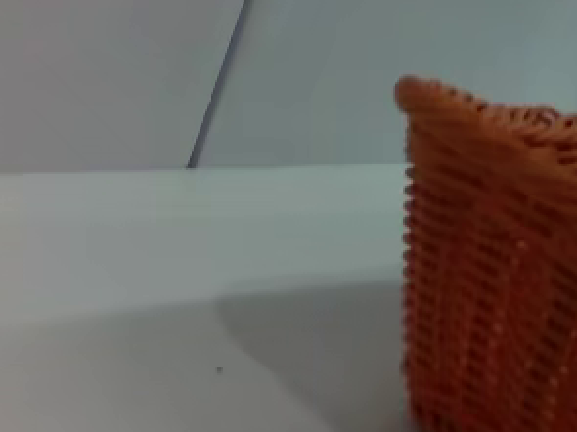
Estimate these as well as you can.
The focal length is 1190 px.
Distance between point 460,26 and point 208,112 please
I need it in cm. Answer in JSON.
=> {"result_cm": 14.6}
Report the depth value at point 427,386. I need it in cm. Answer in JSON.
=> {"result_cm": 39.0}
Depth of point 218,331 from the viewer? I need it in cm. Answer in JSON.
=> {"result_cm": 42.6}
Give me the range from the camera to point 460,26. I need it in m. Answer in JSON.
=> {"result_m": 0.591}
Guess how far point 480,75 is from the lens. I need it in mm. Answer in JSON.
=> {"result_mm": 623}
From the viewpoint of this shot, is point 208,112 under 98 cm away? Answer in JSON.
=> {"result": true}
